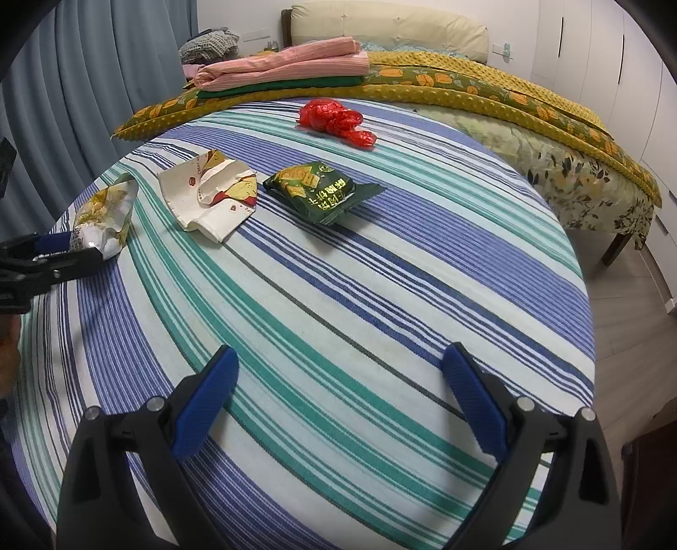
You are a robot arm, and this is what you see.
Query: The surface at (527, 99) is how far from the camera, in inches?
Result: It's about 14 inches away.
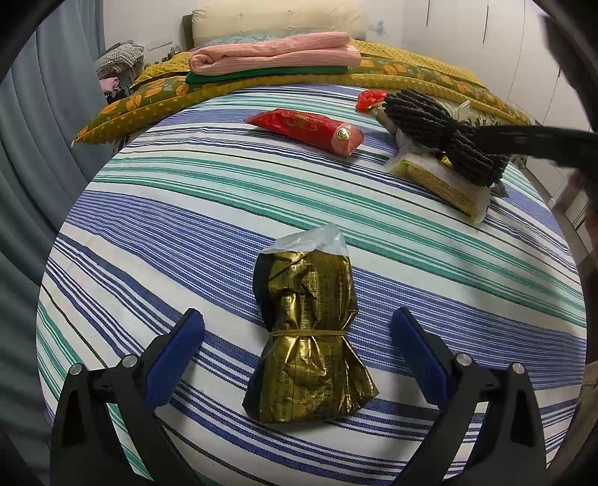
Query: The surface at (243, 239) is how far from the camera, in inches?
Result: It's about 6 inches away.
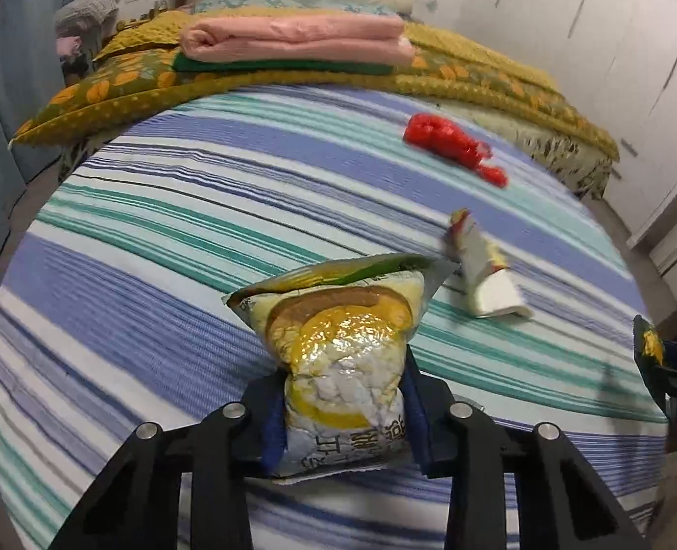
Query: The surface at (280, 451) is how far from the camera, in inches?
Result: It's about 3 inches away.
